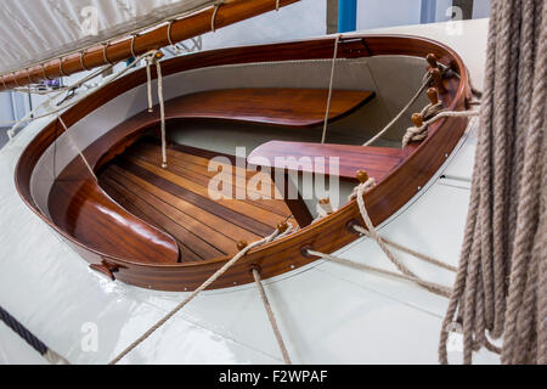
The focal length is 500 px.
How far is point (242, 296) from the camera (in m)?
1.324
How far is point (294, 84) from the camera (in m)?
2.450
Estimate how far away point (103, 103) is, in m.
2.874
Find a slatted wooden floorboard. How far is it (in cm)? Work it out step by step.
Position in the image: (191, 199)
Endpoints: (103, 168), (295, 224)
Size in the image = √((295 - 103)² + (224 - 168)²) = 200 px
Physical size ≈ 90.0 cm
Depth = focal length · physical size / size in the image = 500 · 90.0 / 200 = 225.0 cm
